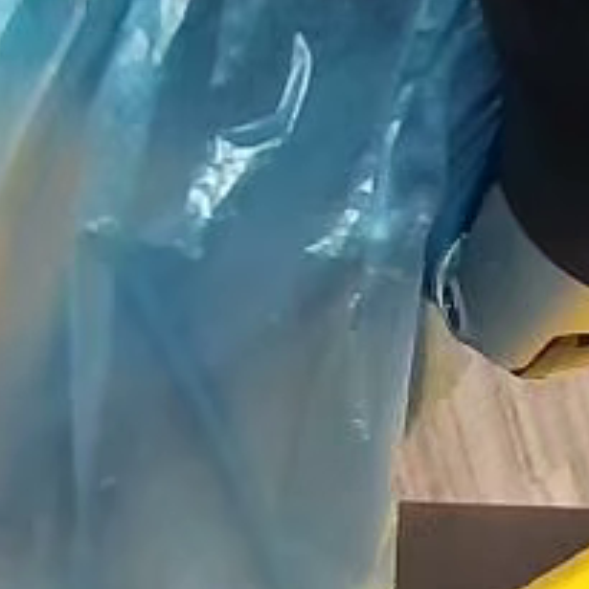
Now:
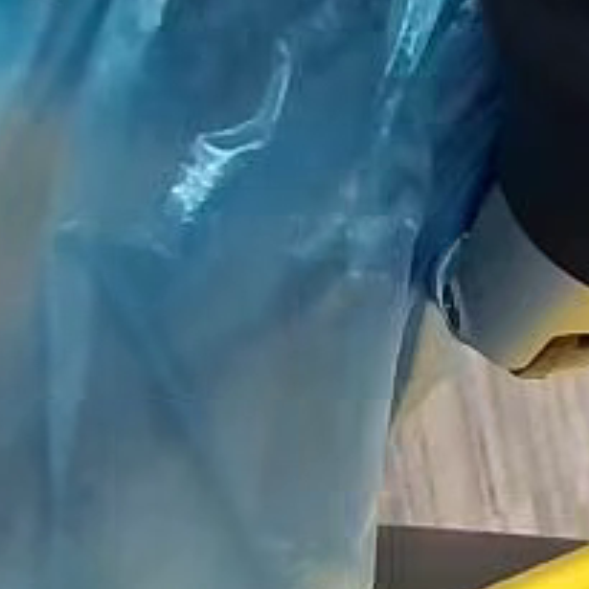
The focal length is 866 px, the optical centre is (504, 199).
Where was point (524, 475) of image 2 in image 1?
[559, 441]
